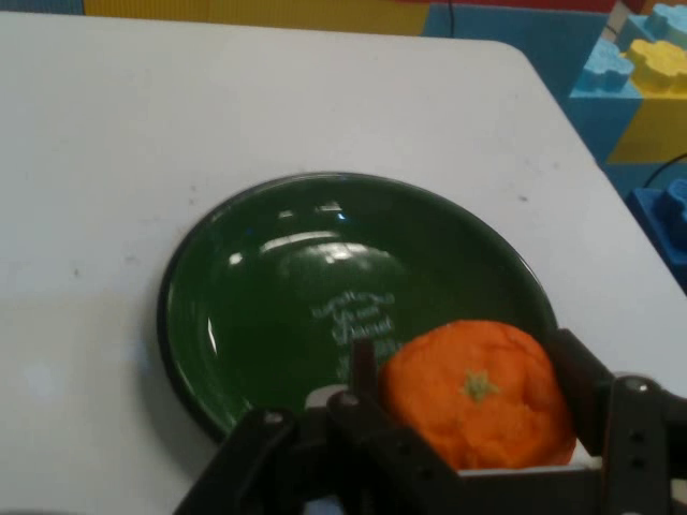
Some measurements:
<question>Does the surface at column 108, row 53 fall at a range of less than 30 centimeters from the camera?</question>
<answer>No</answer>
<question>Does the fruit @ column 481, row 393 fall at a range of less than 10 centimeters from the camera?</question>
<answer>No</answer>
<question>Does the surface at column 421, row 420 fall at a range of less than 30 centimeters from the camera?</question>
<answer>Yes</answer>
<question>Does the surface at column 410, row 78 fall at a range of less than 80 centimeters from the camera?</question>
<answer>Yes</answer>
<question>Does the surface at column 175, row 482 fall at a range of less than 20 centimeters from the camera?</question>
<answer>No</answer>
